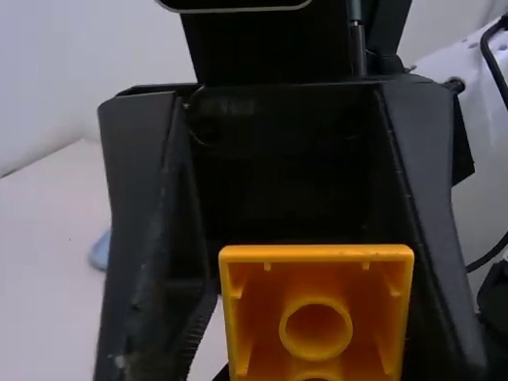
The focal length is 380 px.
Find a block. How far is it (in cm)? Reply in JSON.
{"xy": [315, 364], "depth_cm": 7.2}
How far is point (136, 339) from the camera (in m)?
0.06
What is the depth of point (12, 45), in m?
0.57
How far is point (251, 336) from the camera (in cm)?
7.2
